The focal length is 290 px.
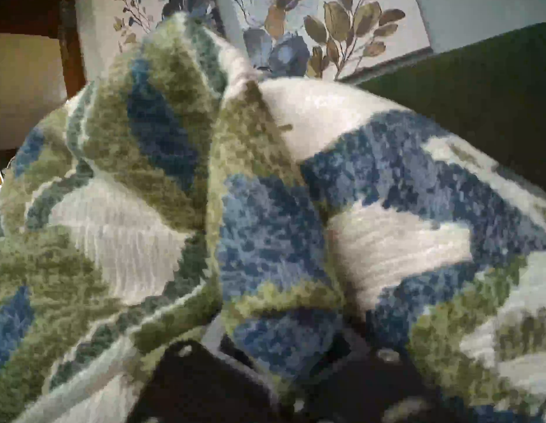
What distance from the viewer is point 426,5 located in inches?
29.71

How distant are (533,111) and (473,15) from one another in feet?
1.784

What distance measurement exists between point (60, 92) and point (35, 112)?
0.534m

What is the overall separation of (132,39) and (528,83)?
163.8cm

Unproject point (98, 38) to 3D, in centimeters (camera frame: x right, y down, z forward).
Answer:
(-107.8, -106.0, 157.7)

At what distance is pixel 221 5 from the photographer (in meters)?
1.098

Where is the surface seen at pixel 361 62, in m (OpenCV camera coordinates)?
(0.282, -0.483, 0.873)

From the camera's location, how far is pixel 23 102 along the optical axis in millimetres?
2675

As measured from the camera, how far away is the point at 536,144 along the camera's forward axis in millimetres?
381

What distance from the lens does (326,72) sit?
938 millimetres

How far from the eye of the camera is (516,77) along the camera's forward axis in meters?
0.408

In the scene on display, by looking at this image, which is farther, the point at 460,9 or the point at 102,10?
the point at 102,10

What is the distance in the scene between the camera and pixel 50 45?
77.96 inches

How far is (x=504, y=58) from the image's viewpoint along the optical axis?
42.6cm

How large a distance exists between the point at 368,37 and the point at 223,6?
0.634m

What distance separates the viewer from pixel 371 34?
2.745 feet

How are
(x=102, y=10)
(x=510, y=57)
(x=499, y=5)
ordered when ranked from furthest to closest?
(x=102, y=10)
(x=499, y=5)
(x=510, y=57)

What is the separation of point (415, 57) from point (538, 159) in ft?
1.905

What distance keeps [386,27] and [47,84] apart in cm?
327.7

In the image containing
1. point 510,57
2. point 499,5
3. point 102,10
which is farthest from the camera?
point 102,10

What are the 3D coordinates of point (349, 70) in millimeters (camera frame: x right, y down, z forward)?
(249, -466, 899)

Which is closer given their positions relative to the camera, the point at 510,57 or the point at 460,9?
the point at 510,57

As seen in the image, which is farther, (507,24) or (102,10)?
(102,10)
